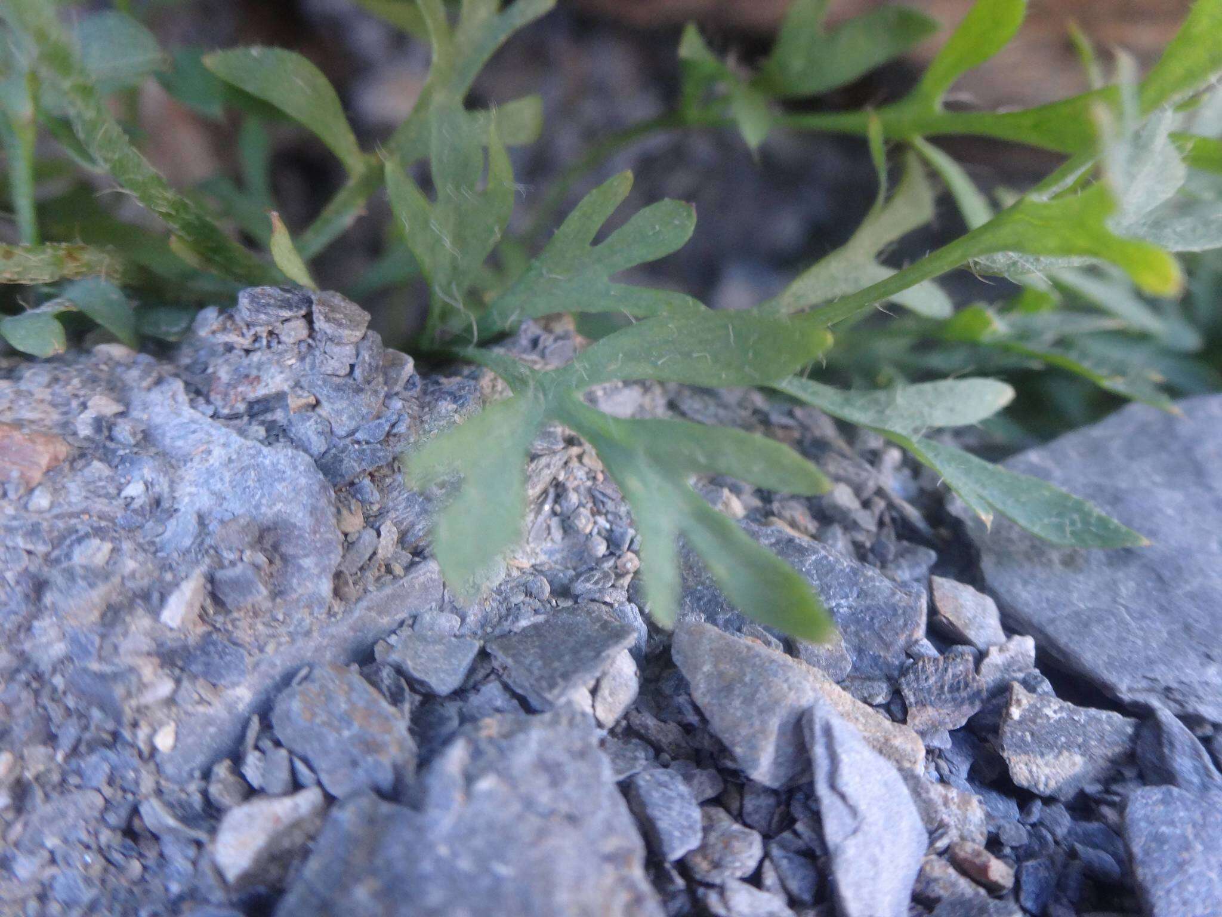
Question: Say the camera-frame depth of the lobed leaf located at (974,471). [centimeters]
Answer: Roughly 10.5cm.

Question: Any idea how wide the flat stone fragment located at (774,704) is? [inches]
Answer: Roughly 0.4in.

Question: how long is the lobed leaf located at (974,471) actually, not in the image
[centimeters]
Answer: Roughly 3.5cm.

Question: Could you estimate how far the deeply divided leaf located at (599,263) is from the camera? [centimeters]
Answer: Roughly 10.2cm.

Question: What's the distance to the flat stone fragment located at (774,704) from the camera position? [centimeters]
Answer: Roughly 8.6cm.

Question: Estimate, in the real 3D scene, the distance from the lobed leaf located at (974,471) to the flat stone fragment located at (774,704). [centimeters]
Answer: Roughly 3.2cm.

